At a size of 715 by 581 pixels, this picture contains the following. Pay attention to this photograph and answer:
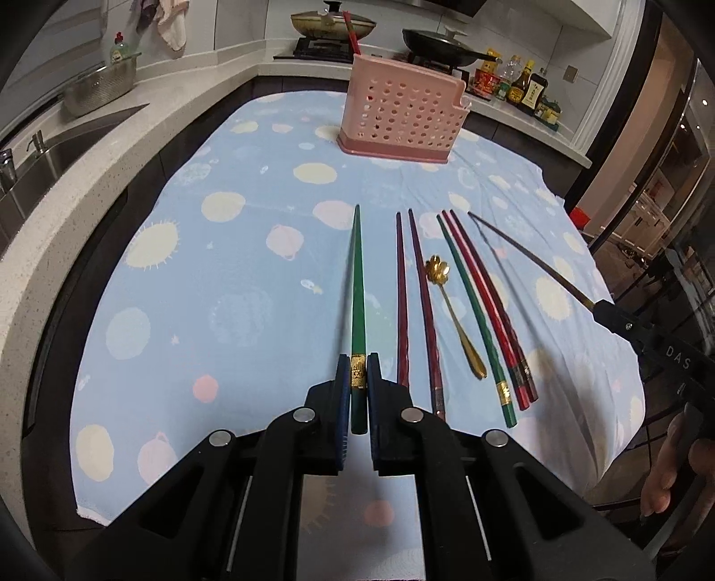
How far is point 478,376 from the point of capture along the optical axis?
198mm

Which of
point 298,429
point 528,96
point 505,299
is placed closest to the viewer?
point 298,429

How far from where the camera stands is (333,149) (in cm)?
36.0

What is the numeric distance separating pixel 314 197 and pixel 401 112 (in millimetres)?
181

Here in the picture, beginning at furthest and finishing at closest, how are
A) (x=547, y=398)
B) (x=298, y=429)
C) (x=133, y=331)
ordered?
(x=547, y=398)
(x=133, y=331)
(x=298, y=429)

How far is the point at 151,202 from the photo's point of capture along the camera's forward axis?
0.952 ft

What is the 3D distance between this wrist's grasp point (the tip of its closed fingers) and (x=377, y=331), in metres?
0.077

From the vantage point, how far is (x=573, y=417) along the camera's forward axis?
185mm

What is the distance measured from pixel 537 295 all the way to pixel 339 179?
272mm

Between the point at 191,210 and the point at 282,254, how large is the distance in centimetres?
12.4

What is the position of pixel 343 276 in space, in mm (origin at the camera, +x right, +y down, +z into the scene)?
(-12, -12, 230)

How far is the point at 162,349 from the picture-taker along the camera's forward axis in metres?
0.162

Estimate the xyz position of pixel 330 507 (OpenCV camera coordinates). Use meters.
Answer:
(-0.017, 0.131, 0.127)

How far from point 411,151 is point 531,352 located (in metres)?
0.325

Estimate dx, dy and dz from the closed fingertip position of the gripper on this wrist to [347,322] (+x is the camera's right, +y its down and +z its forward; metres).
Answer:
(-0.007, -0.011, 0.076)

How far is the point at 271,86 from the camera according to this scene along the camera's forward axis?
620 mm

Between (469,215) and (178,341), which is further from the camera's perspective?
(469,215)

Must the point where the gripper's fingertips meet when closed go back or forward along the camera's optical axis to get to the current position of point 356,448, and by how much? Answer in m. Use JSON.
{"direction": "forward", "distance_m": 0.023}

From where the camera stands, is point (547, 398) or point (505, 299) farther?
point (505, 299)

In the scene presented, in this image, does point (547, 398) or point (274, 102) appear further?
point (274, 102)

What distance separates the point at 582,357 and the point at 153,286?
0.442m

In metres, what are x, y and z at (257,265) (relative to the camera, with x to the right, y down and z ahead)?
(-0.085, -0.021, 0.220)

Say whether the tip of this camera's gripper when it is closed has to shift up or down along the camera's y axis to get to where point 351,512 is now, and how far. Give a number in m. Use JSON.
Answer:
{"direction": "down", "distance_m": 0.100}

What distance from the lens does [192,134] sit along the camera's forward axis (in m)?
0.358

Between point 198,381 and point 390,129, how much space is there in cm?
37.7

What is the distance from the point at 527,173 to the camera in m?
0.504

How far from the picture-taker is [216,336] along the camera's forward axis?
0.178 m
